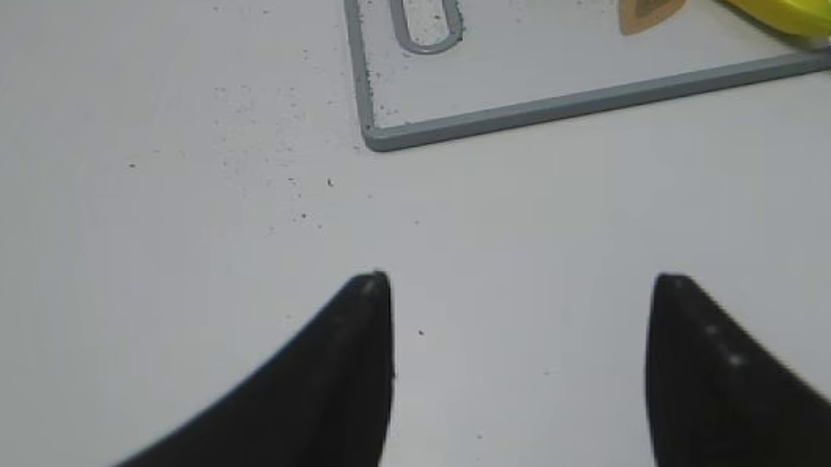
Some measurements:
(1) If the hand keeps moving straight where it points, how far until the fingertips are level with the board located at (604,36)?
Solution: 32.6 cm or so.
(2) Would lining up on the board located at (604,36) mean heading right?
Solution: Yes
